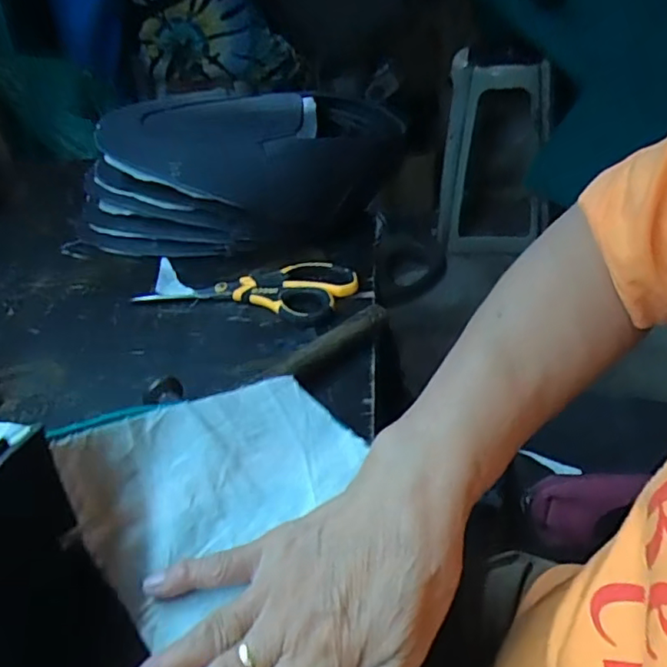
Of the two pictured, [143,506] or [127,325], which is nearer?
[143,506]

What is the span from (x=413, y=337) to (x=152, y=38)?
1170 millimetres

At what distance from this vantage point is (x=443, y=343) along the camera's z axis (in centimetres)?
171.1

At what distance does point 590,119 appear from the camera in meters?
1.61

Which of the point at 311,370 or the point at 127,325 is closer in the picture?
the point at 311,370

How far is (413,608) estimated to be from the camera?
25.0 centimetres

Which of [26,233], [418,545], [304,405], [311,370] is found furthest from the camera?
[26,233]

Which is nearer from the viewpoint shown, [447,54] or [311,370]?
[311,370]

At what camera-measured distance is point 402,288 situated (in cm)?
173.7

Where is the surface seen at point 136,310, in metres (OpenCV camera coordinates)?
(-0.179, -0.021, 0.539)

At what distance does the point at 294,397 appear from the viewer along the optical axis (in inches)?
14.62

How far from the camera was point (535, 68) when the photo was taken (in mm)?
1535

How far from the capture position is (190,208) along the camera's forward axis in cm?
56.5

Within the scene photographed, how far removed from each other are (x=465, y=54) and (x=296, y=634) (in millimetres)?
1639

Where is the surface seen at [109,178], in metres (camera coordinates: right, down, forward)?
(-0.230, -0.159, 0.609)

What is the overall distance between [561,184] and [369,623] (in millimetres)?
1651

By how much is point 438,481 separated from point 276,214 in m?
0.36

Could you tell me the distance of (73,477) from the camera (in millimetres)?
293

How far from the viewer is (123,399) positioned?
0.45 meters

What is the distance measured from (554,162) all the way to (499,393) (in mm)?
1514

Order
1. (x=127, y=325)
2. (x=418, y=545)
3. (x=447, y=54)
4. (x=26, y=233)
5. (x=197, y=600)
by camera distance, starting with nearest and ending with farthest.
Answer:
1. (x=418, y=545)
2. (x=197, y=600)
3. (x=127, y=325)
4. (x=26, y=233)
5. (x=447, y=54)

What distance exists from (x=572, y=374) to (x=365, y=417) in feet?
0.49

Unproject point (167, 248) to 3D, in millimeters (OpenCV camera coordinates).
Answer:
(-166, -85, 594)
